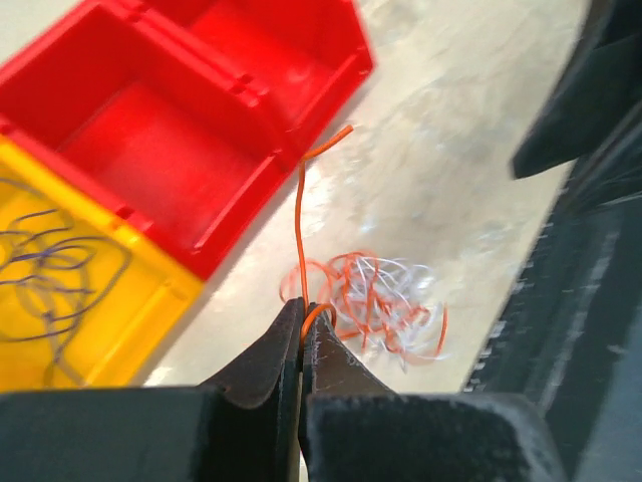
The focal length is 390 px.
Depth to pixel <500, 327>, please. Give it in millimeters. Around 338 mm.
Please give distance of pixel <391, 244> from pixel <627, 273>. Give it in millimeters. Straight line: 230 mm.
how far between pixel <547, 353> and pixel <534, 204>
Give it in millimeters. I'd say 140 mm.
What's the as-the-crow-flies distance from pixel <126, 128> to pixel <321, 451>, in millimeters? I get 359 mm.
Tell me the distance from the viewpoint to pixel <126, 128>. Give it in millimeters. Its depth is about 327 mm.
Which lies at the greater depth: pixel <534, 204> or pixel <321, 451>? Pixel <534, 204> is deeper.
